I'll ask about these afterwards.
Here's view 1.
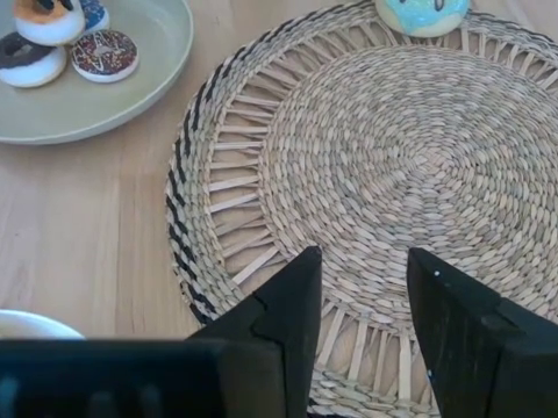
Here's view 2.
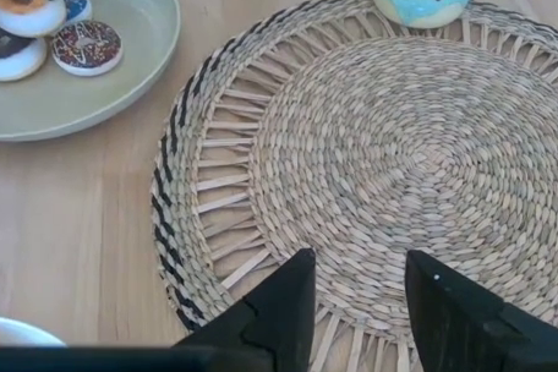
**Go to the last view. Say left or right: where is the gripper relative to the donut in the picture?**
Right.

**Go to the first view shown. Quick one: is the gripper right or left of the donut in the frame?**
Right.

